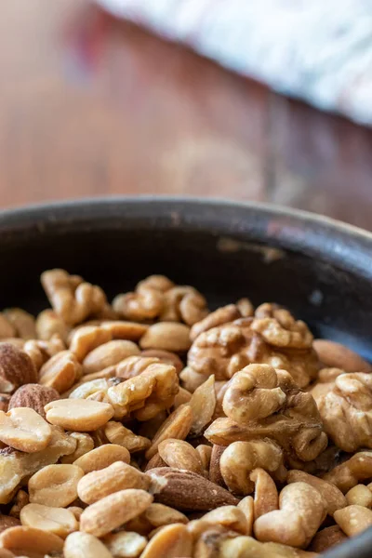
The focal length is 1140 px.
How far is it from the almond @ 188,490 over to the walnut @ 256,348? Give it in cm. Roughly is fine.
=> 5 cm
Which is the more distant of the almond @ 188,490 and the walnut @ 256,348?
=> the walnut
